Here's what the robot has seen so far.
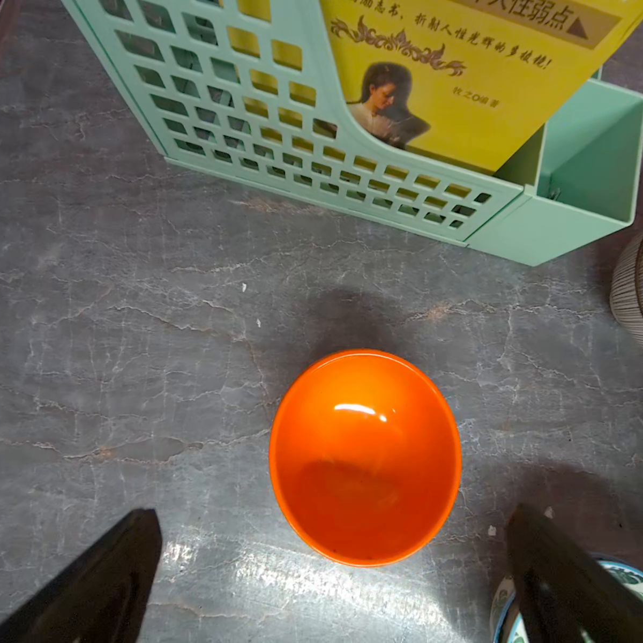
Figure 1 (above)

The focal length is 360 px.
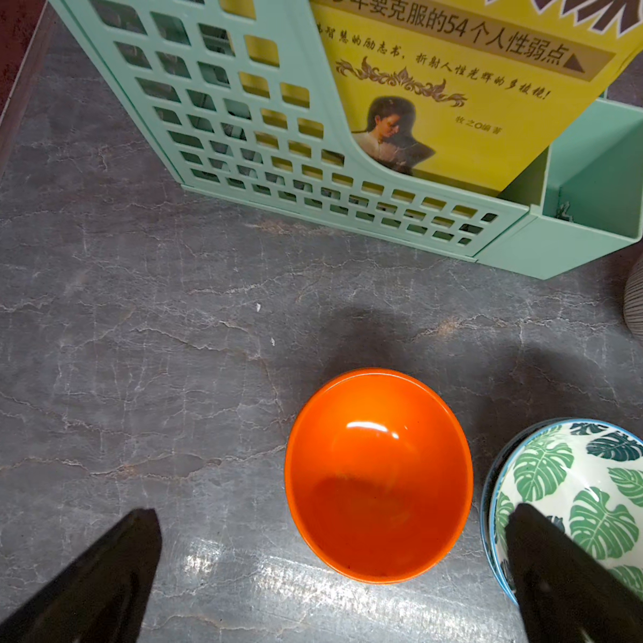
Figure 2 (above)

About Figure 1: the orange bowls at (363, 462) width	11cm.
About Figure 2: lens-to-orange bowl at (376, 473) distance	25cm.
